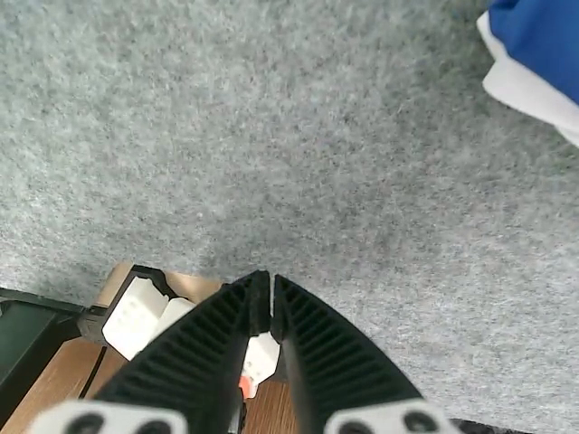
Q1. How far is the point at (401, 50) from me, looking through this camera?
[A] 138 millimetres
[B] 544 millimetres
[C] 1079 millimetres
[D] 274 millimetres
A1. A

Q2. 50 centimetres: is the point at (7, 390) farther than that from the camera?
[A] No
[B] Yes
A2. A

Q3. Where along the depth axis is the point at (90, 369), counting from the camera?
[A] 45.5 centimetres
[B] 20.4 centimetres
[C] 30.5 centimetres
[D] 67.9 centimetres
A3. C

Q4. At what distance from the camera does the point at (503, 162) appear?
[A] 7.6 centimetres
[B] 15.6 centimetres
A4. B

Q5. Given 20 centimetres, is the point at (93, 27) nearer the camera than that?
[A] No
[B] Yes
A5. B

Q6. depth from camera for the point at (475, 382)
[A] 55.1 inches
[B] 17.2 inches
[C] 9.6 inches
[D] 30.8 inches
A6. C

